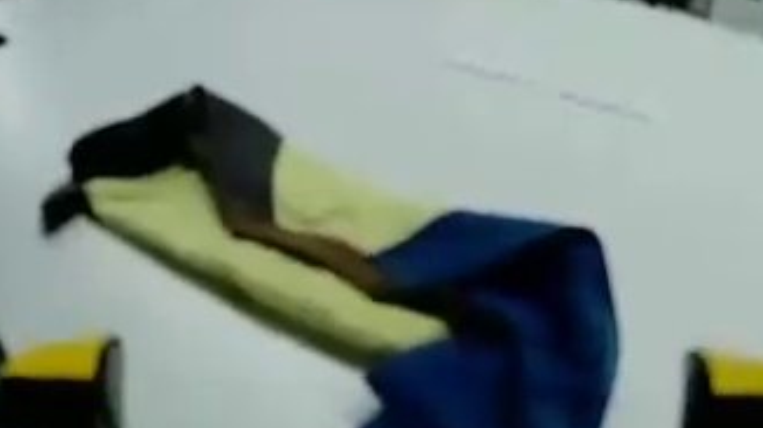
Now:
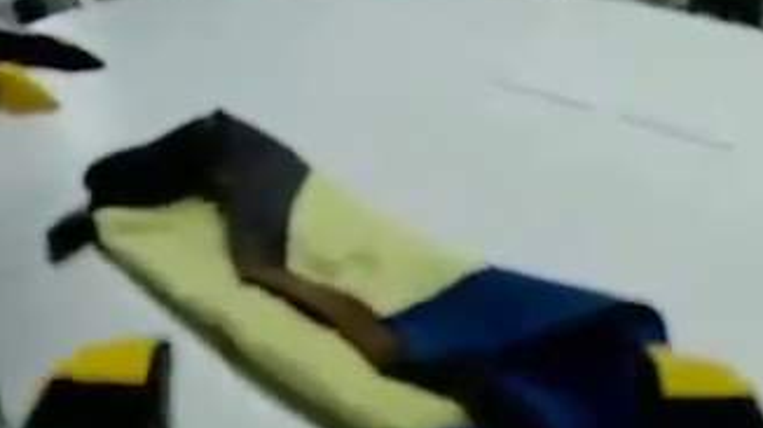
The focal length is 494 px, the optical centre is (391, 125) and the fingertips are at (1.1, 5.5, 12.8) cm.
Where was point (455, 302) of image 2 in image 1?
[430, 240]
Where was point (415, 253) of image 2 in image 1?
[388, 204]
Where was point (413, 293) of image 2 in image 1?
[392, 235]
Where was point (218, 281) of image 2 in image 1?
[214, 238]
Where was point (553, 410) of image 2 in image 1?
[521, 316]
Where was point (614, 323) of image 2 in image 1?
[563, 244]
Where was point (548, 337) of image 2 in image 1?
[513, 260]
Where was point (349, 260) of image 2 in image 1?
[329, 214]
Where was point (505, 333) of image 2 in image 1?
[476, 260]
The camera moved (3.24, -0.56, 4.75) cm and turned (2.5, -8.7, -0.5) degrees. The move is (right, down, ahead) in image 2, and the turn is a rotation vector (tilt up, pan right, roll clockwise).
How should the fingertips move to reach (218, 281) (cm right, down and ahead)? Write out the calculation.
Match in image 1: (214, 238)
Lens distortion: noticeable, but triangulation still works here
Without the rotation = (214, 238) rotated by (-2.5, 8.7, 0.5) degrees = (292, 255)
Shift in x = 292 - 218 = 74 px
Pixels from centre = 292 - 391 = -99 px
Depth = (focal length * move right - pixels from centre * move ahead) / shift = (494 * 3.24 - (-99) * 4.75) / 74 = (1600.56 - (-470.25)) / 74 = 2070.81 / 74 = 28.0 cm
Right of the camera ≈ -10.6 cm
Down from the camera ≈ 9.6 cm
Offset = (right, down, depth) - fingertips = (-10.6, 9.6, 28.0) - (1.1, 5.5, 12.8) = (-11.7, 4.1, 15.2) cm
Between the fingers? no
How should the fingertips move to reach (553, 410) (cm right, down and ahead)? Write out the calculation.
Match in image 1: (521, 316)
Lens distortion: too large to triangulate
Depth by eye ≈ 15.6 cm
Right of the camera ≈ 6.1 cm
Down from the camera ≈ 10.7 cm
Offset = (right, down, depth) - fingertips = (6.1, 10.7, 15.6) - (1.1, 5.5, 12.8) = (5.0, 5.2, 2.8) cm
Between the fingers? no
